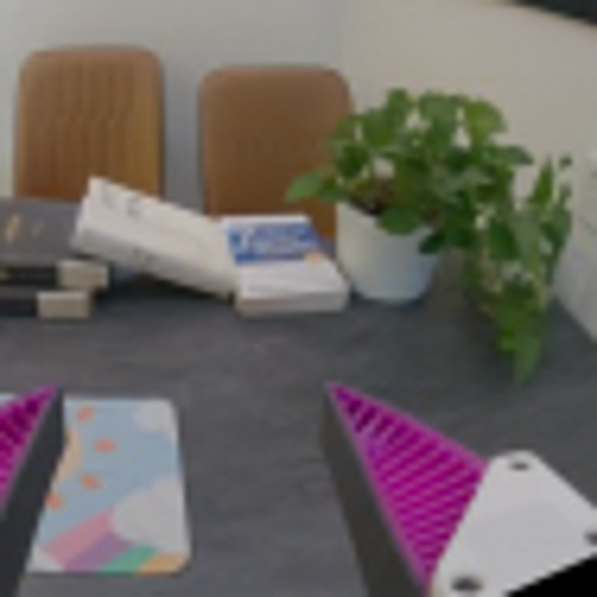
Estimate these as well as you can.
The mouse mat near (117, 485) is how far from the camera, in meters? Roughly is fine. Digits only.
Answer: 0.46
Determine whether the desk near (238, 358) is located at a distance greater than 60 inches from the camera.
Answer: no
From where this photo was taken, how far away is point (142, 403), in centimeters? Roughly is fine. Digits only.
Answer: 55
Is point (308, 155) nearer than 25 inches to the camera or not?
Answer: no
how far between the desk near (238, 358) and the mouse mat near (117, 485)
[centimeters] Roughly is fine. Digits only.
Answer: 21
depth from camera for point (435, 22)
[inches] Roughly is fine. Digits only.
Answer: 41
